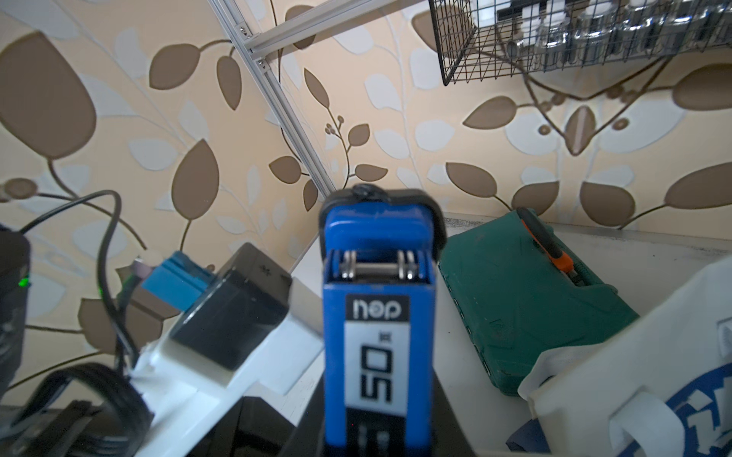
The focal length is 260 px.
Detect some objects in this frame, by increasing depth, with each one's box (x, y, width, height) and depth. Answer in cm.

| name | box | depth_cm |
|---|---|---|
| blue connector | [141, 251, 74, 61] | 9.5 |
| black power adapter | [170, 243, 122, 128] | 10.0 |
| white power strip | [131, 278, 192, 179] | 11.2 |
| clear glass bottle | [610, 0, 55, 59] | 18.4 |
| clear glass bottle | [575, 2, 42, 63] | 19.6 |
| clear glass bottle | [533, 0, 38, 71] | 21.3 |
| clear glass bottle | [506, 3, 35, 57] | 22.6 |
| green plastic case | [439, 211, 199, 185] | 35.8 |
| orange black screwdriver | [516, 207, 69, 79] | 37.6 |

